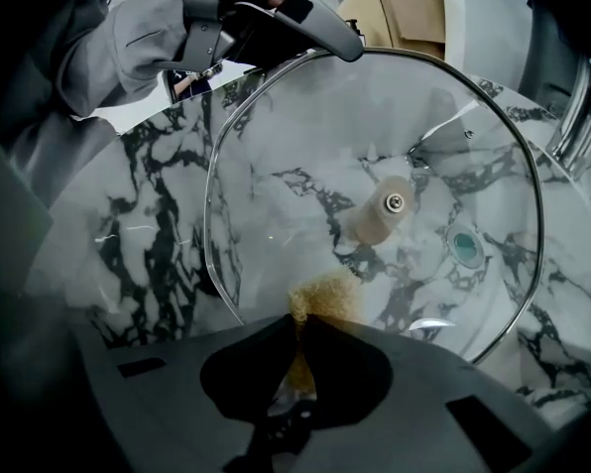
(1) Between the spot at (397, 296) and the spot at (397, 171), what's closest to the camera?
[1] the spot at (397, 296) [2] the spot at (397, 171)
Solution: 1
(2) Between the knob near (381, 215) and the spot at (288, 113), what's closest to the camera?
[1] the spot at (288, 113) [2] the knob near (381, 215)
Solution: 2
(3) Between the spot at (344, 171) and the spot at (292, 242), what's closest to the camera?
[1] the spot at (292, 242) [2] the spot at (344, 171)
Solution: 1
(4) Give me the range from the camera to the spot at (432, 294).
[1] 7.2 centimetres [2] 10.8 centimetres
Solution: 2
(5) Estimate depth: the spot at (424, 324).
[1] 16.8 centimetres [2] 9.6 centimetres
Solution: 2
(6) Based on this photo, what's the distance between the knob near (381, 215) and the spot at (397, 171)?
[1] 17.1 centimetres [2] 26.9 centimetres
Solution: 1
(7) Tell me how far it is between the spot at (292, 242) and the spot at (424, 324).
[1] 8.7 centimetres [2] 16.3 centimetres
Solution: 2
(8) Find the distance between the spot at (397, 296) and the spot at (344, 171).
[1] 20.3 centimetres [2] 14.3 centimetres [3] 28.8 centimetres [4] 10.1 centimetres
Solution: 1
